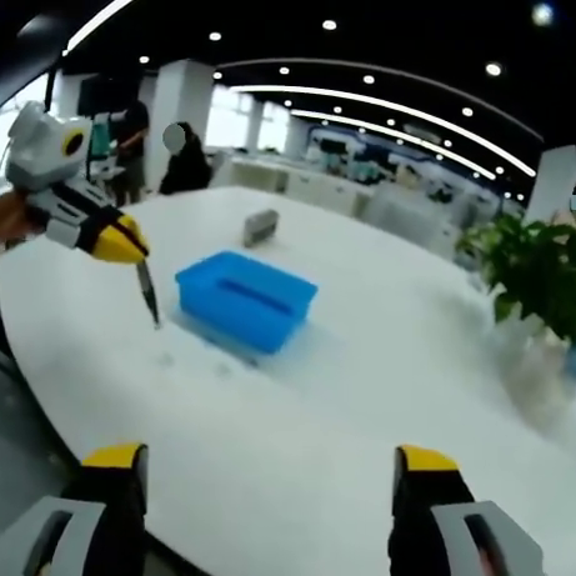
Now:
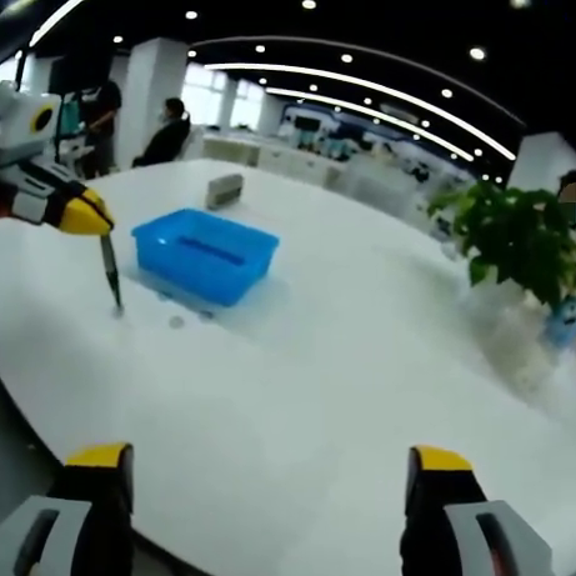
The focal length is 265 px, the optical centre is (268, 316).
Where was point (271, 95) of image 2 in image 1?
[296, 117]
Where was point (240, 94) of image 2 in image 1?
[266, 116]
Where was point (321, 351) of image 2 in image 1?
[357, 398]
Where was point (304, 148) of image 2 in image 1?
[331, 171]
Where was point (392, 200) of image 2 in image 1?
[420, 226]
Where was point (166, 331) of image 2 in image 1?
[213, 379]
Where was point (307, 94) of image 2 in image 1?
[332, 116]
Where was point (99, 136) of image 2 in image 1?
[129, 158]
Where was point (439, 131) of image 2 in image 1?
[461, 151]
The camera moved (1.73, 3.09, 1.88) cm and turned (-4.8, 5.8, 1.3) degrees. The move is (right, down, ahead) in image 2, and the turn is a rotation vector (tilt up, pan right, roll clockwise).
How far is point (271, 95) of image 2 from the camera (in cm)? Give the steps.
Same point in image 1: (296, 117)
Lens distortion: too large to triangulate
Depth by eye ≈ 386.4 cm
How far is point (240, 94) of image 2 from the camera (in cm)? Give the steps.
Same point in image 1: (266, 116)
Lens distortion: too large to triangulate
Depth by eye ≈ 377.7 cm
